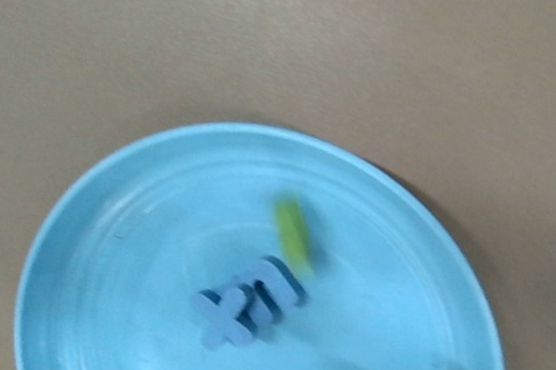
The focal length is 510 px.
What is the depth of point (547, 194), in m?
0.190
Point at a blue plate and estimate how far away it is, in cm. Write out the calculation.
Pixel: (170, 216)
Endpoints: (16, 331), (496, 331)
Size in the image = 496 - 16 = 480 px
True size ≈ 19.1 cm
Depth = focal length · true size / size in the image = 510 · 19.1 / 480 = 20.3 cm
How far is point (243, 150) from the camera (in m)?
0.191
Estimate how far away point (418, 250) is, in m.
0.187
